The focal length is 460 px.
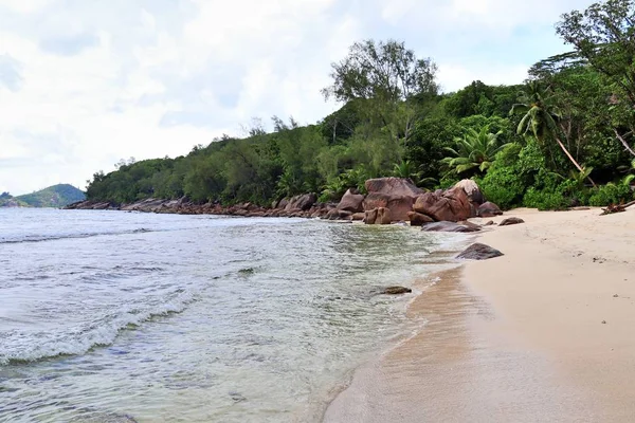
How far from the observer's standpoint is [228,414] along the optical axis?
9.84 ft

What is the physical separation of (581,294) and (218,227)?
22.6m

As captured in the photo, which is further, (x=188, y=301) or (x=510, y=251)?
(x=510, y=251)

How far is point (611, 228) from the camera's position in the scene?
11.8 m

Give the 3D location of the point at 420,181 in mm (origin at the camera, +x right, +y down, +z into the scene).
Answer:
(8390, -2452, 37750)

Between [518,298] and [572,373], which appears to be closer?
[572,373]

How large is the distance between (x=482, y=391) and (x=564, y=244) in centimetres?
902

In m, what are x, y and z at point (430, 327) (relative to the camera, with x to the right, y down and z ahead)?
(1.22, 1.26, 5.03)

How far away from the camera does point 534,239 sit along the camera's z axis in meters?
12.9

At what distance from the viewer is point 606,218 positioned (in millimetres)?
14430

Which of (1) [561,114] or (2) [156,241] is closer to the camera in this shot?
(2) [156,241]

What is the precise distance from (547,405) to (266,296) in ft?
16.1

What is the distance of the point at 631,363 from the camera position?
3129mm

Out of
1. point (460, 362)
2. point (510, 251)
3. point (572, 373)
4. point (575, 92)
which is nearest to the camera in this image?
point (572, 373)

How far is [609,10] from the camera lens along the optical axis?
1736 cm

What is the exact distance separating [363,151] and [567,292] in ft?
122

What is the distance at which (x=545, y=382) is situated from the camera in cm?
300

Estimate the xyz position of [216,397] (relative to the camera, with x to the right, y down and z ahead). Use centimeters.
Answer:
(-72, 132, 329)

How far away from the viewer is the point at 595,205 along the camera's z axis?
23453 millimetres

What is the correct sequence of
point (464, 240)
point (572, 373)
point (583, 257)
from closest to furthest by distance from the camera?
point (572, 373)
point (583, 257)
point (464, 240)

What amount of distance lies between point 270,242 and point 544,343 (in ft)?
42.0

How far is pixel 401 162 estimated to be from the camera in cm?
3881

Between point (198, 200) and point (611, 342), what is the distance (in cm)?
7141
